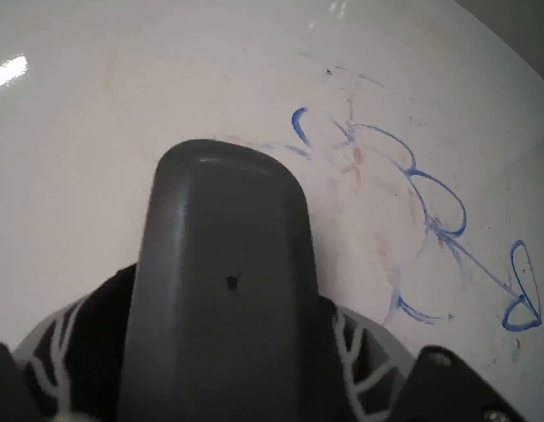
- the dark grey eraser located at (223, 300) / the surface at (182, 406) distance: 3 centimeters
- the surface at (81, 16) / the surface at (418, 197) distance: 23 centimeters
- the surface at (269, 368) / the surface at (397, 92) distance: 24 centimeters
- the surface at (30, 216) / the surface at (293, 5) distance: 27 centimeters
